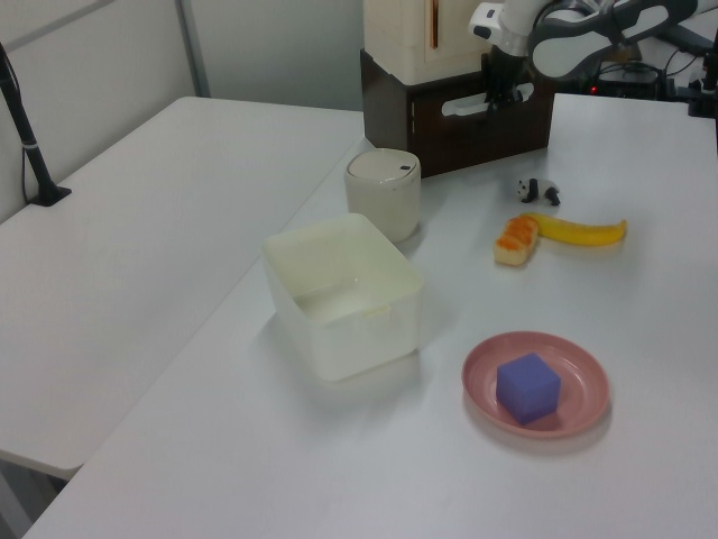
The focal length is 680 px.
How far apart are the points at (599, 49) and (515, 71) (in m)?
0.24
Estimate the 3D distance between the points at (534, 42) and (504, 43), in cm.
13.1
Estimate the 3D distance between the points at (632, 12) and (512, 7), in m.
0.23
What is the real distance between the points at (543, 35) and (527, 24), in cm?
10.5
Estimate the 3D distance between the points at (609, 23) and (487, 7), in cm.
28.5
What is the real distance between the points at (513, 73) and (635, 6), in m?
0.31
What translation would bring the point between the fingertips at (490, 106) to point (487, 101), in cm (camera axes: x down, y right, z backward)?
-0.7, -0.9, 1.0
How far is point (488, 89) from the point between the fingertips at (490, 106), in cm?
4.6
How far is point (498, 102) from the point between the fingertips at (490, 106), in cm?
6.1
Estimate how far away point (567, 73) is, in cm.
107.4
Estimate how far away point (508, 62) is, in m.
1.23
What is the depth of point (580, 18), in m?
1.05
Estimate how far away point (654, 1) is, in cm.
94.3
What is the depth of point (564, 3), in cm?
107.7
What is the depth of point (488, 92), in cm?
135.8
